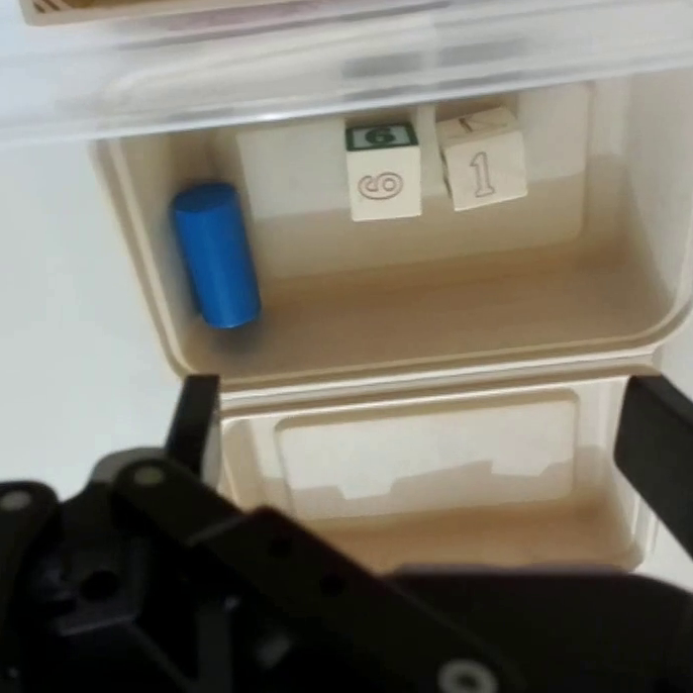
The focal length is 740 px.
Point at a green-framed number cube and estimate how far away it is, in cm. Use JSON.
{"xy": [383, 186], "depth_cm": 33.3}
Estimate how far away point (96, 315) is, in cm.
38.7
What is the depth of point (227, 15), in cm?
27.5
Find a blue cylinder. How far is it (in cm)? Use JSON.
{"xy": [218, 256], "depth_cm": 33.9}
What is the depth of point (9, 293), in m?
0.38
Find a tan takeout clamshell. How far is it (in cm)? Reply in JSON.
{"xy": [484, 314], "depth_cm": 36.3}
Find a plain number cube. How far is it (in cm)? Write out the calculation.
Position in the image: (484, 176)
Edge pixels: (474, 113), (495, 203)
Size in the image = sqrt((495 - 474)^2 + (203 - 113)^2) = 92 px
Real size: about 4.2 cm
Depth = focal length * real size / size in the image = 740 * 4.2 / 92 = 33.8 cm
